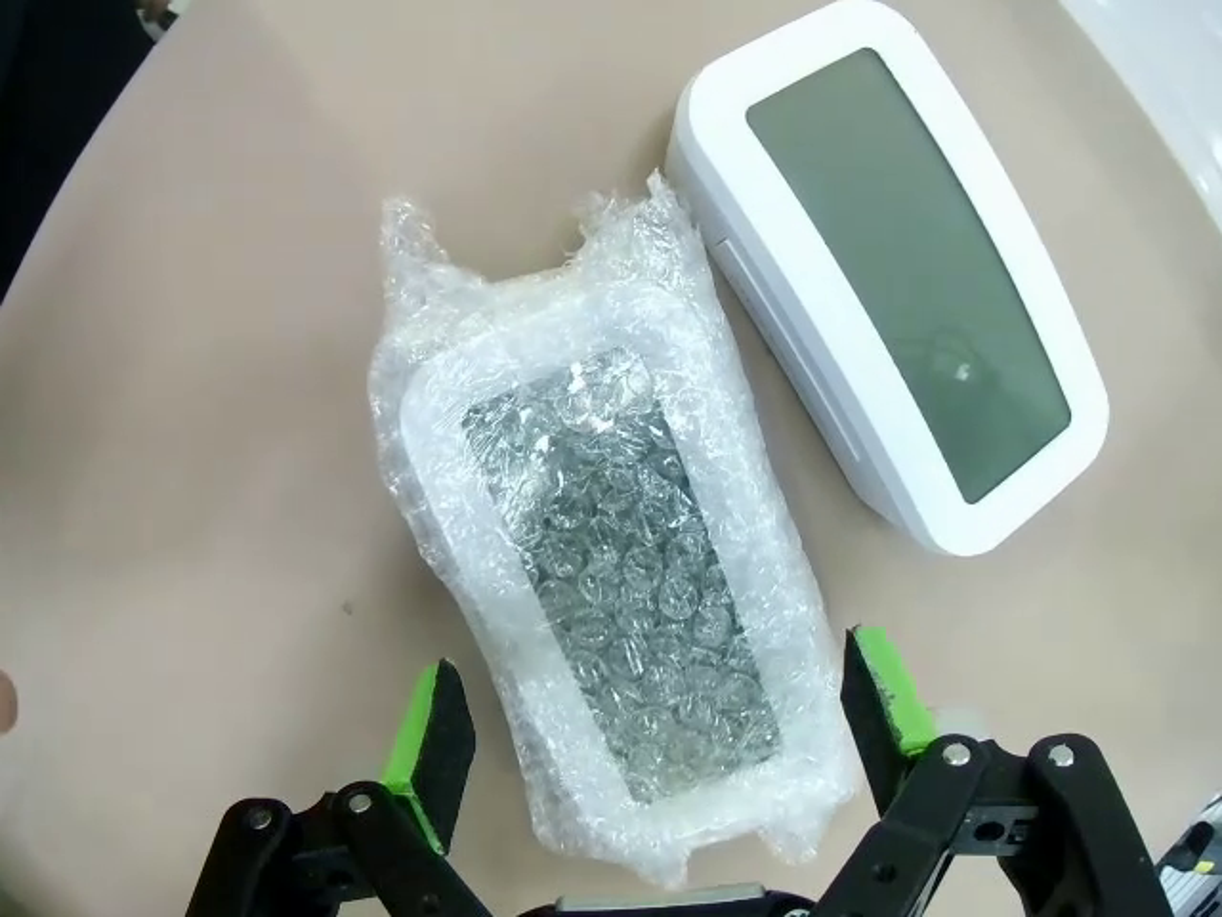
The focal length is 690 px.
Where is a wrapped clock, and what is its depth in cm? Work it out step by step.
Location: (611, 595)
Endpoints: (446, 582), (770, 473)
Apparent size = sqrt((770 - 446)**2 + (582 - 473)**2) = 342 px
Actual size ~ 7.7 cm
Distance = focal length * actual size / apparent size = 690 * 7.7 / 342 = 15.5 cm
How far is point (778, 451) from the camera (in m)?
0.200
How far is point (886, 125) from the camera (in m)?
0.140
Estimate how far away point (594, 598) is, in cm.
15.2
